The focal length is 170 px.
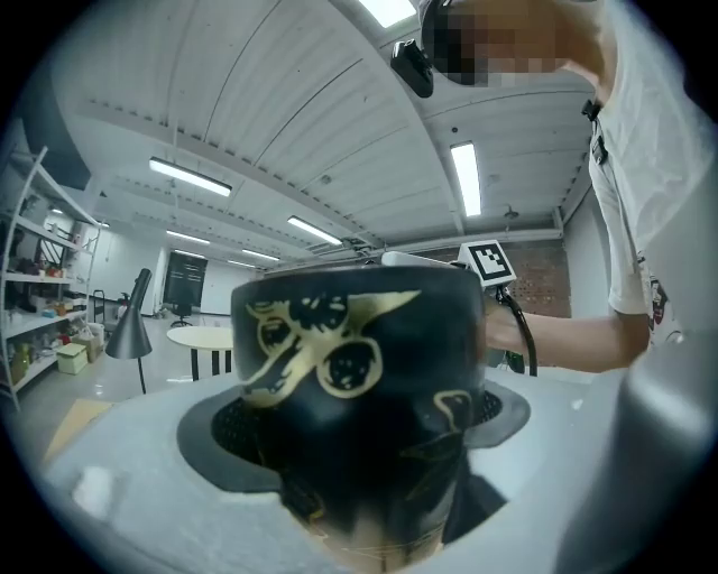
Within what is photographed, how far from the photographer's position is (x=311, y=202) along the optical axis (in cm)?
241.1

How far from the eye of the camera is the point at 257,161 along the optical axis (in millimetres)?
1614

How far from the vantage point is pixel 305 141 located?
1.400 metres

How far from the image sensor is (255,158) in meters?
1.558

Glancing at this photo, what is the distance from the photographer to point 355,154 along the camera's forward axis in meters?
1.570

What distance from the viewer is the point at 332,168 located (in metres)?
1.803
